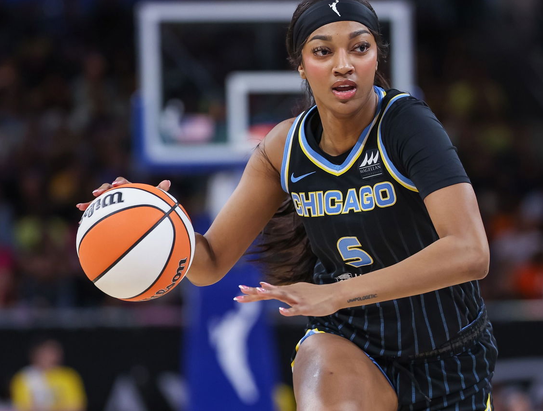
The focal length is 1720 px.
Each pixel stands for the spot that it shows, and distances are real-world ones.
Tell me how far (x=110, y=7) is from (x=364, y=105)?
2064 cm

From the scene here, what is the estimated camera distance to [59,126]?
75.5 feet

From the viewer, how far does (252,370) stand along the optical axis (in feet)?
49.4

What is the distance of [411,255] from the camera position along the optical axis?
595 centimetres

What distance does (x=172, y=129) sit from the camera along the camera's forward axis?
51.7 ft

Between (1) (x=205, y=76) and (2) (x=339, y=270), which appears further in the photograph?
(1) (x=205, y=76)

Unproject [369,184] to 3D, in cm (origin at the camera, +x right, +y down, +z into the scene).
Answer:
(34, -7, 596)

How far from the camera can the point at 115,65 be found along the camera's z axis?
25.1m

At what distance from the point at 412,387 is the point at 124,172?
15.9 m

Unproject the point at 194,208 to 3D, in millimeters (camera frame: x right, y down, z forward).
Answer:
(-937, 41, 20955)

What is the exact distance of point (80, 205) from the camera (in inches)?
259

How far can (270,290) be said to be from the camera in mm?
4997

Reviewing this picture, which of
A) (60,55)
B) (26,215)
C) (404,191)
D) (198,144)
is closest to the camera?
(404,191)

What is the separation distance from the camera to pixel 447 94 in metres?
25.2

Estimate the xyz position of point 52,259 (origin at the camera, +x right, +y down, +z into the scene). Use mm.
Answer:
(-2465, 605, 19396)

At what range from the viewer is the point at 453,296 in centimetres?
618

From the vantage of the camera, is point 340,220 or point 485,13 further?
point 485,13

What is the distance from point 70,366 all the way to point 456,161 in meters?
12.0

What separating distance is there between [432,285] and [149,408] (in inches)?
475

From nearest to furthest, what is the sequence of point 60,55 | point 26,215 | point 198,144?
point 198,144 → point 26,215 → point 60,55

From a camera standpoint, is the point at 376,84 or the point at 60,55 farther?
the point at 60,55

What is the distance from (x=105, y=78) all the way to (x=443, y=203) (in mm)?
19462

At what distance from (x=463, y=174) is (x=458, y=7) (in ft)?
76.5
